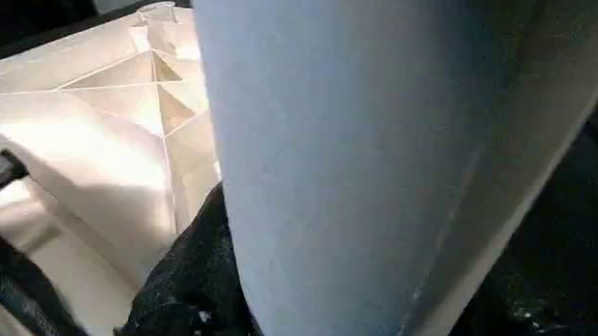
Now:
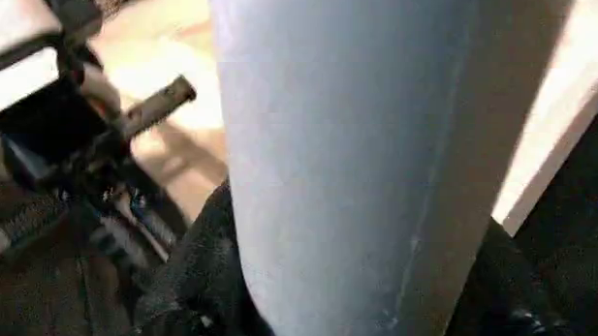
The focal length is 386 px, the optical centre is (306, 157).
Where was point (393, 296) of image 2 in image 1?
on the gripper
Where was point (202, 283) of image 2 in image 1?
on the gripper
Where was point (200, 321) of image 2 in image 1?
on the gripper
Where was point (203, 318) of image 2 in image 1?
on the gripper
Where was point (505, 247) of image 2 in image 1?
on the gripper
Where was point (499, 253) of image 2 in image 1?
on the gripper
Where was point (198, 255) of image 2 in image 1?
on the gripper
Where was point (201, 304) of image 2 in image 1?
on the gripper
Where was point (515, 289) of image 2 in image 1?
on the gripper
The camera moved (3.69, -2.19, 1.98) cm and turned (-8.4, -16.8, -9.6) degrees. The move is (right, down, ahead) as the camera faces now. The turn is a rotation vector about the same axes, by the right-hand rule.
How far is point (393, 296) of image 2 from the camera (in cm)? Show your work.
Same point in image 1: it moves with the camera, so can't triangulate
Depth by eye ≈ 6.0 cm
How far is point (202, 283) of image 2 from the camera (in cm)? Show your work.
Same point in image 1: it moves with the camera, so can't triangulate
Depth by eye ≈ 6.6 cm
